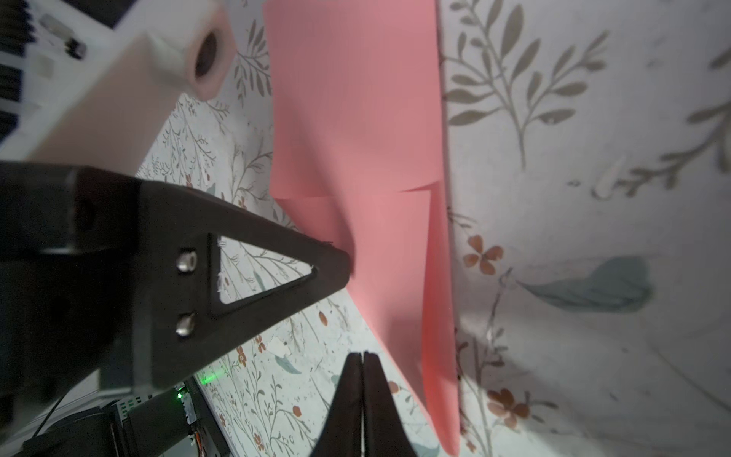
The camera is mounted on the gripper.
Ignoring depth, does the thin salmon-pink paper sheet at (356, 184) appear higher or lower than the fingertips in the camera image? higher
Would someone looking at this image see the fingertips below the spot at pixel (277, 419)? no
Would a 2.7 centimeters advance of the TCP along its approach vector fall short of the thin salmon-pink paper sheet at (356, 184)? yes
